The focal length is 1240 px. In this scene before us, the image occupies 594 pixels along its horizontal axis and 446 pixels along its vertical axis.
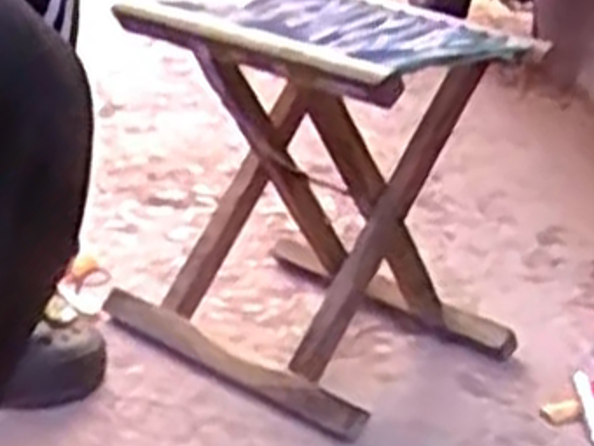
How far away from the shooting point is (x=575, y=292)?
1.373 m

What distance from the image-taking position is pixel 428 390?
1122 millimetres

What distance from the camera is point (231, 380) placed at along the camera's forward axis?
42.78 inches

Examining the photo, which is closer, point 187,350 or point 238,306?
point 187,350

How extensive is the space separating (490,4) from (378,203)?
1.304 metres

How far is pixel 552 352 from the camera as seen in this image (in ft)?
4.033

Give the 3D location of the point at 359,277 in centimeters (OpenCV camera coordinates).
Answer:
(5.5, 4.8, 110.3)

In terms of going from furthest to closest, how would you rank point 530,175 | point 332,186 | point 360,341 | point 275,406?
point 530,175, point 332,186, point 360,341, point 275,406

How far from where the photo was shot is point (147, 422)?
3.417ft

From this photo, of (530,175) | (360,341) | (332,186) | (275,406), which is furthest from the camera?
(530,175)

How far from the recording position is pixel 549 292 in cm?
138.1

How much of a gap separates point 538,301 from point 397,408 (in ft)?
1.109

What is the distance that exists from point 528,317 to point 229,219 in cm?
34.7

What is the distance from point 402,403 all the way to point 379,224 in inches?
6.27

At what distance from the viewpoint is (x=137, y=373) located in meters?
1.097

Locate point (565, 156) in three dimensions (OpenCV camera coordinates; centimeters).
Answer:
(41.1, -10.2, 188.1)

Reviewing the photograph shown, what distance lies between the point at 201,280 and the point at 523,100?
101.3cm

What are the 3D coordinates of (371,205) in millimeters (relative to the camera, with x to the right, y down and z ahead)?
(64, -15, 1072)

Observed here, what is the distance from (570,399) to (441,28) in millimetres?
358

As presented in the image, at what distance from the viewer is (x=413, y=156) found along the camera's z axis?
113.0 cm

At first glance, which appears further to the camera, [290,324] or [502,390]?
[290,324]

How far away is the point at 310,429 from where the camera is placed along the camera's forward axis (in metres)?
1.021

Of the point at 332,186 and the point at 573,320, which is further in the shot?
the point at 332,186
